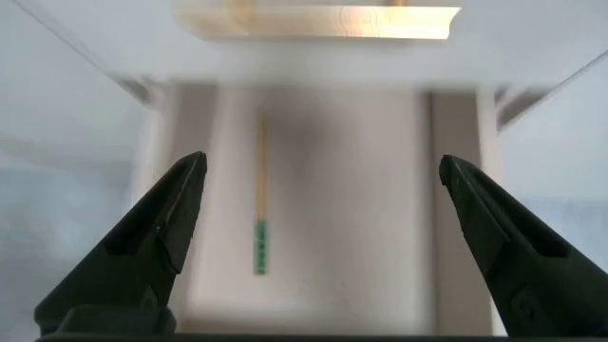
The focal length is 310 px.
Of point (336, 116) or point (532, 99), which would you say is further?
point (336, 116)

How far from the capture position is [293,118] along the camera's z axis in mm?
417

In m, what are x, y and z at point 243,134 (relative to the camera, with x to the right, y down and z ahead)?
(-0.078, -0.047, 0.417)

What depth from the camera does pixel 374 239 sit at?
0.372 meters

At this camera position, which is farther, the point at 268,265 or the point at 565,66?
the point at 268,265

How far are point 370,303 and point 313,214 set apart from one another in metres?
0.123

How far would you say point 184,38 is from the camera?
23.8cm

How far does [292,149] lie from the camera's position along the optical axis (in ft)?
1.341

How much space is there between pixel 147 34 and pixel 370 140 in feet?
0.900

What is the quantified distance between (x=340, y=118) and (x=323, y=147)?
0.046 metres

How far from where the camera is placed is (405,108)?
16.02 inches

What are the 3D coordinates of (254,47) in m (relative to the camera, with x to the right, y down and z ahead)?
(-0.038, -0.098, 0.249)

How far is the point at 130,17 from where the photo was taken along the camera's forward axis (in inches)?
8.71

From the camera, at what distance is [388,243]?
36.9cm

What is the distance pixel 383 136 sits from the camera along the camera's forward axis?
40.2 centimetres

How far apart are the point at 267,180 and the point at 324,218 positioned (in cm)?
8.8

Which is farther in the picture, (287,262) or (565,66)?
(287,262)

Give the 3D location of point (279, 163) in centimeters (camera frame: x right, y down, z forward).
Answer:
(-2.9, -0.7, 40.5)

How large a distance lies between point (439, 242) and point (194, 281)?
0.299 metres

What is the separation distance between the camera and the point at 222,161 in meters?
0.410

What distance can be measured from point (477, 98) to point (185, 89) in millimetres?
295
